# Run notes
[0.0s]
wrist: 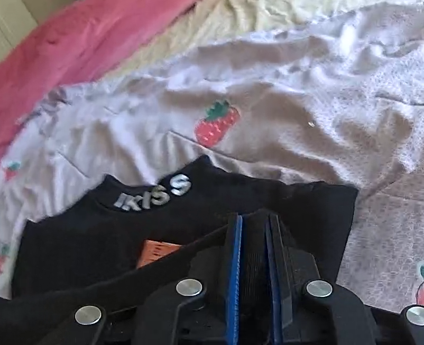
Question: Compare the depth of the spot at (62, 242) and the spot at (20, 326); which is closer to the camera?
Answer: spot at (20, 326)

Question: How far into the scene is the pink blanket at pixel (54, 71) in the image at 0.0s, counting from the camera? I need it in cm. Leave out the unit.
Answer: 81.1

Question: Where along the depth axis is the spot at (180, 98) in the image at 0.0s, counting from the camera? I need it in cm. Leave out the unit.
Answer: 43.6

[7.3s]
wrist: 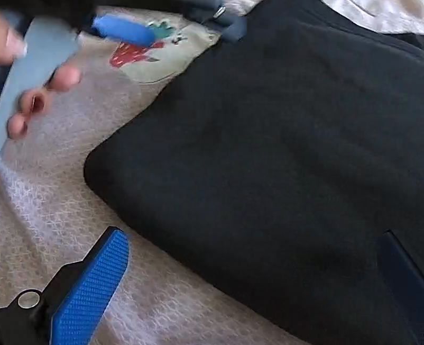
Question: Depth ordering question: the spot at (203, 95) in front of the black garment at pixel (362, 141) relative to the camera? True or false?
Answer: false

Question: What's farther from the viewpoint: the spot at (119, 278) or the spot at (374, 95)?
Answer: spot at (374, 95)

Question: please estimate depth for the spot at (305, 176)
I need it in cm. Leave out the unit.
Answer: 14.2

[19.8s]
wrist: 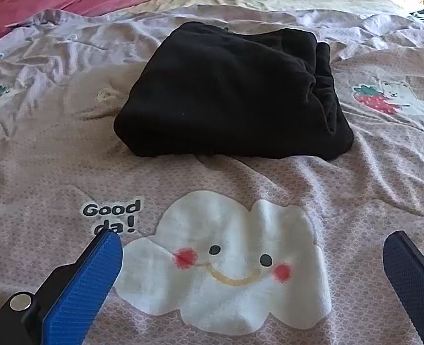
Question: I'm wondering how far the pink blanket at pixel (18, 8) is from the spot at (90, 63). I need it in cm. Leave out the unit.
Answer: 58.4

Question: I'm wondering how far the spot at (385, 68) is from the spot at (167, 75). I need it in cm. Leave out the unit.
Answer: 30.0

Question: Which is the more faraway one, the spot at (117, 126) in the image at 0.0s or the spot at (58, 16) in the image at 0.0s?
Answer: spot at (58, 16) in the image at 0.0s

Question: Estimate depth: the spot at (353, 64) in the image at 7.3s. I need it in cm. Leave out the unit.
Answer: 17.9

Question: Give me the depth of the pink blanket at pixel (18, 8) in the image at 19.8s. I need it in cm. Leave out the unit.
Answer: 77.2

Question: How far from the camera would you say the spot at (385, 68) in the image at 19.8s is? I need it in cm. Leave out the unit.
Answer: 38.3

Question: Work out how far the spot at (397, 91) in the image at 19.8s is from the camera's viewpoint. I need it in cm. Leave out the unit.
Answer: 34.9

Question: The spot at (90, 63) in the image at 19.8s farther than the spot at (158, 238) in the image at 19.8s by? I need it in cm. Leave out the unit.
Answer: 27.4

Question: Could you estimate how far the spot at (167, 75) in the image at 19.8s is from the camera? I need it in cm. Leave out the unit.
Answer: 28.5

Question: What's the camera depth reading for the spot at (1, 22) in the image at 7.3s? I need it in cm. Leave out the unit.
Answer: 11.2

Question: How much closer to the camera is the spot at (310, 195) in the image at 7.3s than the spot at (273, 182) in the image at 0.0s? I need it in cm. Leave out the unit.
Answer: 13.0

